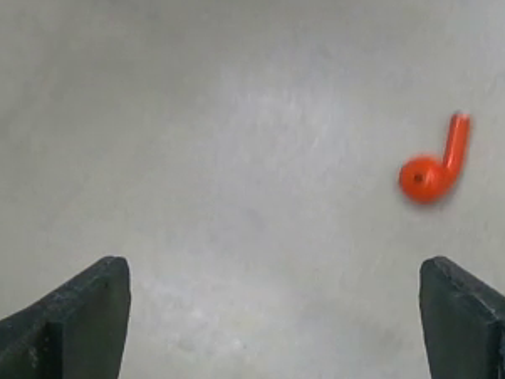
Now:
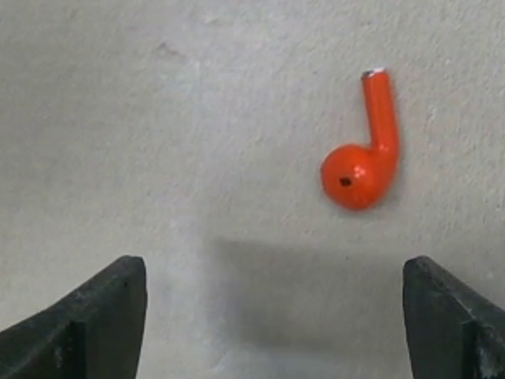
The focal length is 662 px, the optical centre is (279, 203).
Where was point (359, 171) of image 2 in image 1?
[430, 174]
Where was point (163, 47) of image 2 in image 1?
[321, 50]
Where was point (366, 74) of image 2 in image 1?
[456, 112]
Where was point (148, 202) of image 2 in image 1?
[269, 151]
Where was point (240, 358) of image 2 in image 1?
[292, 284]
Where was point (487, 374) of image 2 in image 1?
on the gripper
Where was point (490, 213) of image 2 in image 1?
out of view
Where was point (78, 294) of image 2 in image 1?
on the gripper
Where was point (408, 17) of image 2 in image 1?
[496, 87]
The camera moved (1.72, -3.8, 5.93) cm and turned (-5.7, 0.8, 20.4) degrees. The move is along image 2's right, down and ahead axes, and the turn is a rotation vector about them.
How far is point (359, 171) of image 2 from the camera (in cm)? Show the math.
Same point in image 1: (430, 174)
Lens distortion: small
With the camera's turn undone = (430, 174) rotated by (5.7, -0.8, -20.4) degrees = (391, 59)
Disparity in y = 59 − 171 = -112 px
Pixels from centre = 59 − 203 = -144 px
Depth = (focal length × move down − pixels from centre × move ahead) ÷ disparity = (662 × (-3.8) − (-144) × 5.93) ÷ (-112) = (-2515.6 − (-853.92)) ÷ (-112) = -1661.68 ÷ (-112) = 14.8 cm
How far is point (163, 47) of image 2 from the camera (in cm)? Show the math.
Same point in image 1: (321, 50)
Lens distortion: small
With the camera's turn undone = (321, 50) rotated by (5.7, -0.8, -20.4) degrees = (244, -23)
Disparity in x = 244 − 163 = 81 px
Pixels from centre = 244 − 279 = -35 px
Depth = (focal length × move right − pixels from centre × move ahead) ÷ disparity = (662 × 1.72 − (-35) × 5.93) ÷ 81 = (1138.64 − (-207.55)) ÷ 81 = 1346.19 ÷ 81 = 16.6 cm
